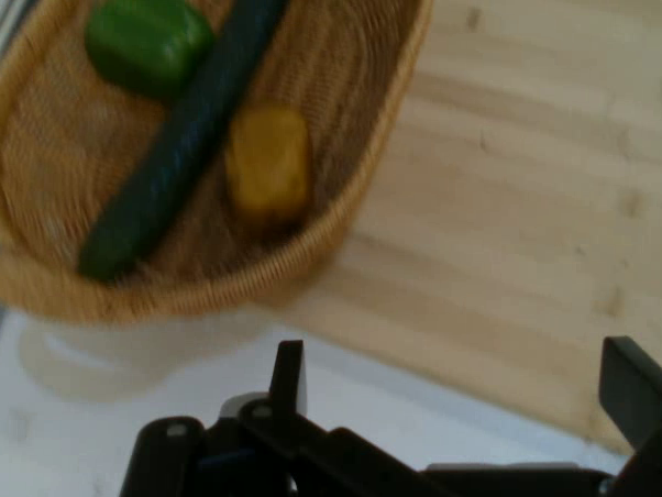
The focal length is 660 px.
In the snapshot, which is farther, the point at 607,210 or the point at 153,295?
the point at 607,210

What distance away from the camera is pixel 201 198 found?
0.456m

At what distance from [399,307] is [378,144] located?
0.362 feet

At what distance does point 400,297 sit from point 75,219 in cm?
22.9

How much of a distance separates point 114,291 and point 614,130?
1.167 feet

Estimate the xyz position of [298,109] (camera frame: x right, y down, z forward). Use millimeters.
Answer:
(-24, -104, 494)

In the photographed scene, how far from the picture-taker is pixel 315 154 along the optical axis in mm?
474

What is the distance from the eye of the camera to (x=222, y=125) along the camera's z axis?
1.511 feet

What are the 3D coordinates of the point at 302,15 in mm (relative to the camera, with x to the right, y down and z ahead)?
(-22, -186, 531)

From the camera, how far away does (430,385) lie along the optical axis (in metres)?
0.418

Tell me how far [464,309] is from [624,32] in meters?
0.260

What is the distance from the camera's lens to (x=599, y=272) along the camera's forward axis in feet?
1.422

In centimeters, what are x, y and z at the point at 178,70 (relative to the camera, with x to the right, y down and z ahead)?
(-10.5, -12.2, 45.8)

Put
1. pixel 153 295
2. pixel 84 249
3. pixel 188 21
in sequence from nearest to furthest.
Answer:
pixel 153 295 < pixel 84 249 < pixel 188 21

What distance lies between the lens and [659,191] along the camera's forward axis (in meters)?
0.453

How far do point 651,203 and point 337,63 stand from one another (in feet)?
0.803

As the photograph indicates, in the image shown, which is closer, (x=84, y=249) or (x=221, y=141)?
(x=84, y=249)

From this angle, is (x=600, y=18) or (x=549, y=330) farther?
(x=600, y=18)

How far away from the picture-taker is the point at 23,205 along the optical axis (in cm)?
44.3

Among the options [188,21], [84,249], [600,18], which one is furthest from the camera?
[600,18]

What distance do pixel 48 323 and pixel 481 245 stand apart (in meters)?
0.304

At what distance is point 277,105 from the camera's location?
44.9 cm

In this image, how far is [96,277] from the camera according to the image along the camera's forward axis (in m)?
0.407
